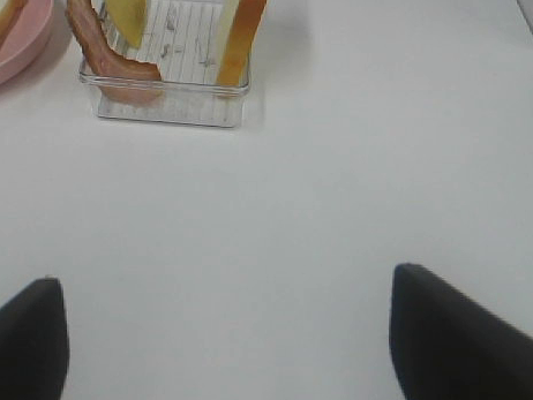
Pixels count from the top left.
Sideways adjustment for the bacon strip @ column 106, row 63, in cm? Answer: 8.3cm to the left
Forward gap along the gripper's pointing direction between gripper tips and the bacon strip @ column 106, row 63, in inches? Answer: approx. 14.1in
